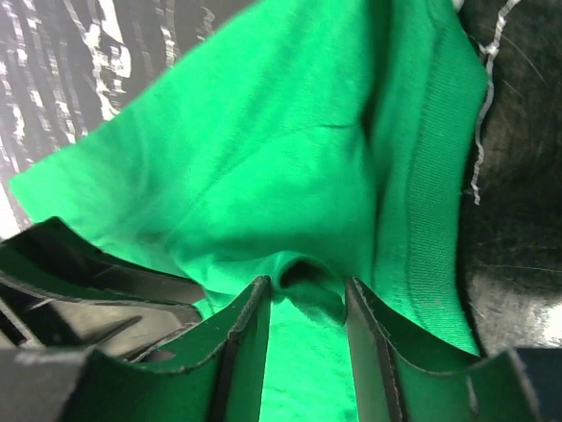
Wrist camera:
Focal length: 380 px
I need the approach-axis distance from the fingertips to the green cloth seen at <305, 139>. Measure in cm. 4.9 centimetres forward.
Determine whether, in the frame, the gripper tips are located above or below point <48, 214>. Below.
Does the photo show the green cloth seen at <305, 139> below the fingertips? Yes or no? No.
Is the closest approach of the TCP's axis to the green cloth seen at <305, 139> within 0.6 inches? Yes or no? no
